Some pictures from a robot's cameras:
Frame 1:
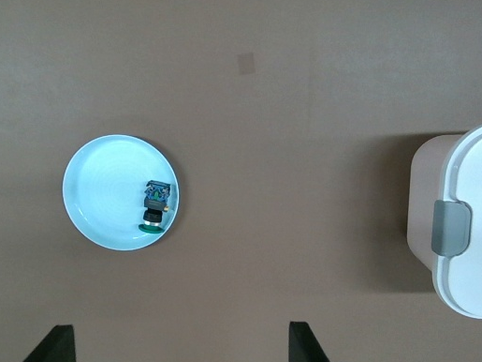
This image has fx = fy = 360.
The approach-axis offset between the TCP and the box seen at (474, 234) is 9.7 inches.
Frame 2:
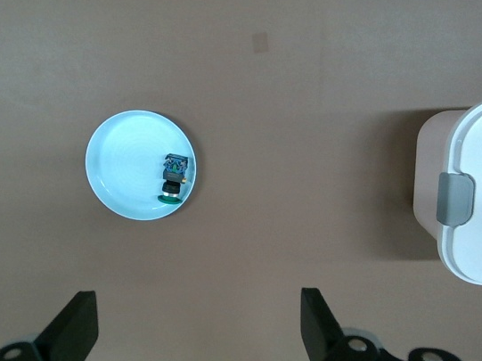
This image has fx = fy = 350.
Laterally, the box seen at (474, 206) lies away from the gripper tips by 12.3 inches right.
